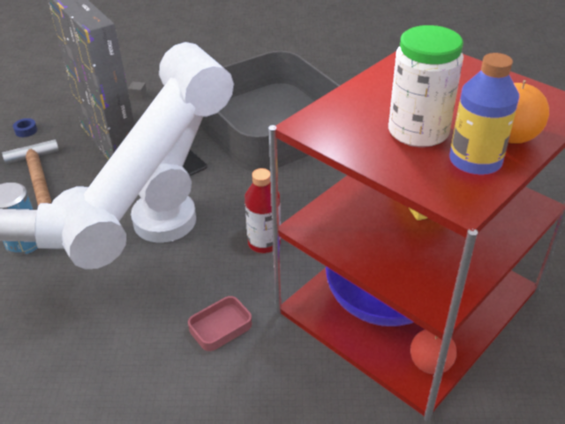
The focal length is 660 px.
Query: I'd like the distance from the camera to the jar at pixel (425, 85).
Result: 740 mm or so.
Query: Relative to the camera, is the bottle at pixel (485, 117) nearer than the tray at pixel (220, 323)? (Y/N)
Result: Y
Query: Please estimate how far the tray at pixel (220, 323) lies from the bottle at pixel (485, 117).
Result: My estimate is 552 mm.
Query: How far is pixel (136, 199) from me, looking through this camera?
Result: Pixel (136, 199) sits about 1301 mm away.
Query: What is the distance between the camera and pixel (470, 240)?
Result: Close to 691 mm.
Query: Tell me how far into the scene pixel (415, 328) sits, measured from the camera.
Result: Close to 1035 mm.
Query: For this image, is pixel (294, 149) less than 900 mm away from the camera? (Y/N)
Result: N
